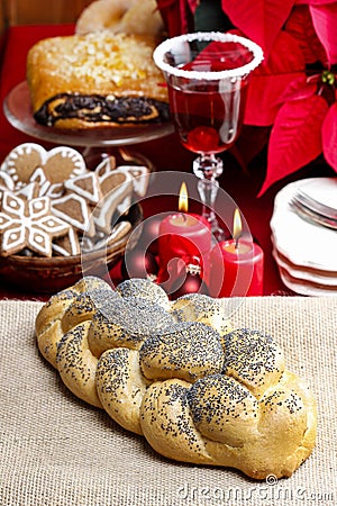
How wide should I open the fingers to get around the braided bread loaf?
(1) 0.118 m
(2) 0.167 m

1

Of the two, the red wine glass and the braided bread loaf, which is closest to the camera?
(1) the braided bread loaf
(2) the red wine glass

1

